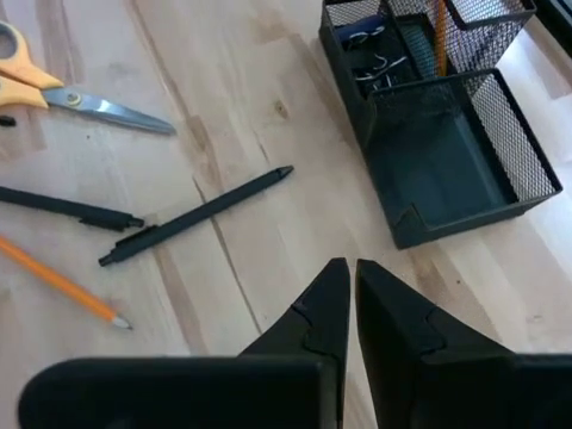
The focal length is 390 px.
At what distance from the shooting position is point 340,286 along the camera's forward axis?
0.085 m

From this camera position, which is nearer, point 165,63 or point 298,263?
point 298,263

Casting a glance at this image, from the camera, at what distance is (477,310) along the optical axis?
0.849ft

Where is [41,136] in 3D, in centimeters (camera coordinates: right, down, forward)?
(-17.9, -5.8, 30.2)

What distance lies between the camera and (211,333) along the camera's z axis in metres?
0.253

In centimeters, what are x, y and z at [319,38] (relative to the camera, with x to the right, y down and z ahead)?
(3.1, -15.5, 33.9)

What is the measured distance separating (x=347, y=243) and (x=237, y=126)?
0.409 ft

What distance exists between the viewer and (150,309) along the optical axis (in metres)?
0.258

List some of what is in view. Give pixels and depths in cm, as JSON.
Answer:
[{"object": "organizer", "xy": [449, 155], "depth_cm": 29.9}]

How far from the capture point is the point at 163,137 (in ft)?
0.995

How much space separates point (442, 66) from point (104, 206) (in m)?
0.269

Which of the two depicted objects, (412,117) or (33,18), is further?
(33,18)

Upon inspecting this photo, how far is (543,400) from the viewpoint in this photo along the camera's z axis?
3.4 cm

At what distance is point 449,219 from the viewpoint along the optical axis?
0.279 meters

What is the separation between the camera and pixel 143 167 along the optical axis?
0.294m

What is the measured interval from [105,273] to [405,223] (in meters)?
0.203

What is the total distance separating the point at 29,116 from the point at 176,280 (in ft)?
0.569

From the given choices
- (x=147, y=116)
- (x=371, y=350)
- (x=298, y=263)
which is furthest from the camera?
(x=147, y=116)
